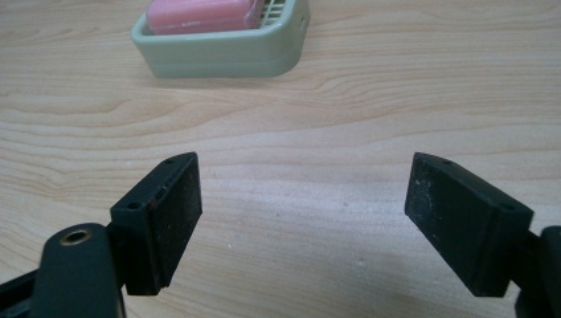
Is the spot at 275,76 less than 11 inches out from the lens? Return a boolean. True
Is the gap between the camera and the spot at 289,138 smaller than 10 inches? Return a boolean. True
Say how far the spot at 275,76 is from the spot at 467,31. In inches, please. 5.1 inches
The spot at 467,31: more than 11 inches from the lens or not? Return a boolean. False
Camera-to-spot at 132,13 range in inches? 11.6 inches
